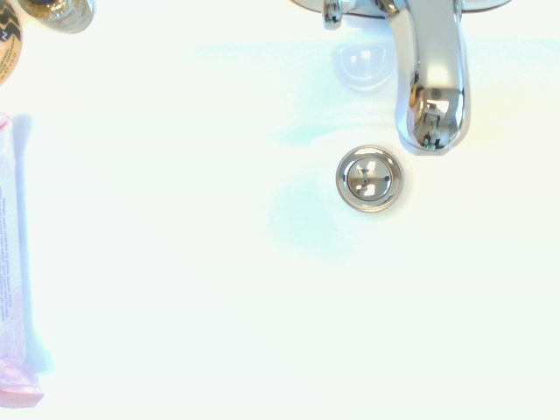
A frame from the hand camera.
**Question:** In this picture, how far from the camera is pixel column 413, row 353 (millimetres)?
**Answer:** Approx. 512 millimetres.

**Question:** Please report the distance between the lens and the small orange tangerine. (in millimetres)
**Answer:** Not in the image.

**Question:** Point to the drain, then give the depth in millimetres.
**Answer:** column 369, row 178, 518 millimetres

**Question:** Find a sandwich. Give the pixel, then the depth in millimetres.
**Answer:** No sandwich in view.

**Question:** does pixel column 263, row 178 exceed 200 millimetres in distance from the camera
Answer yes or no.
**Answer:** Yes.

